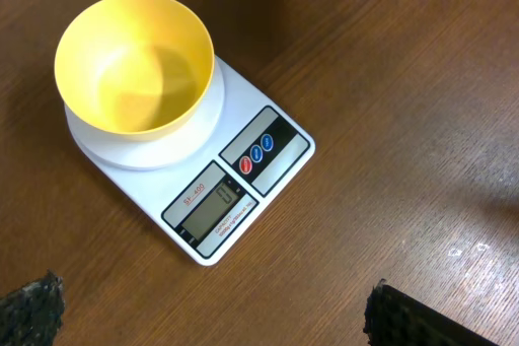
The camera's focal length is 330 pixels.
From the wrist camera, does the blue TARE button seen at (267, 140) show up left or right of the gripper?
right
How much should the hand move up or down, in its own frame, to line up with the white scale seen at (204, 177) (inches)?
down: 2.0 in
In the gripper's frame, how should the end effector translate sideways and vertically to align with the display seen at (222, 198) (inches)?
right: 0.1 in, then down: 2.6 in
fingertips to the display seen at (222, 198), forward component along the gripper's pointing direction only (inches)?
7.2 in
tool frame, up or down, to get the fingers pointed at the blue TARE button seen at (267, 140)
down
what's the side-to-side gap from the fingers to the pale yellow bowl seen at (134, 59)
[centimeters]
left: 7.6 cm
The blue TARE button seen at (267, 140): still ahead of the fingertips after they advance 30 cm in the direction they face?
no
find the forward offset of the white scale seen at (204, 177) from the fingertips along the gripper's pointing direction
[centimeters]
19.1 cm
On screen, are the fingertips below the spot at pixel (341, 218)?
yes
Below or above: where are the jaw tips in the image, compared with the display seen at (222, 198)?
below
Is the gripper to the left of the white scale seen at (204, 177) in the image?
no
